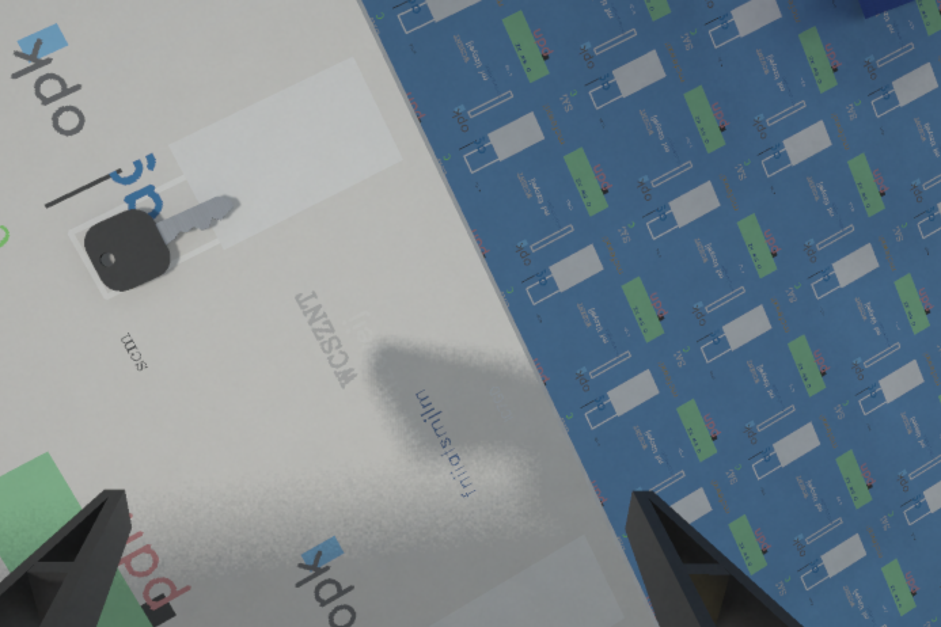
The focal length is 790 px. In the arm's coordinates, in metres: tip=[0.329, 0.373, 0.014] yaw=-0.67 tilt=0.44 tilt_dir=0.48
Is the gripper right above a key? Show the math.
Key: pixel (144, 242)
Spot straight below the gripper: (321, 417)
Offset right in the picture ≈ -0.050 m
Offset up in the picture ≈ 0.052 m
Picture right, in the arm's axes = (cos(yaw), sin(yaw)) = (cos(-0.67), sin(-0.67)) = (0.784, -0.621)
Picture up, in the arm's axes = (-sin(yaw), cos(yaw)) = (0.621, 0.784)
Move = offset right × picture right + offset up × picture up = -0.050 × (0.784, -0.621) + 0.052 × (0.621, 0.784) = (-0.007, 0.072) m
Target = tip + move = (0.329, 0.373) + (-0.007, 0.072) = (0.322, 0.445) m
Distance to move = √((-0.007)² + 0.072²) = 0.072 m
Lined up (within 0.02 m)? 0.072 ≥ 0.02, so no
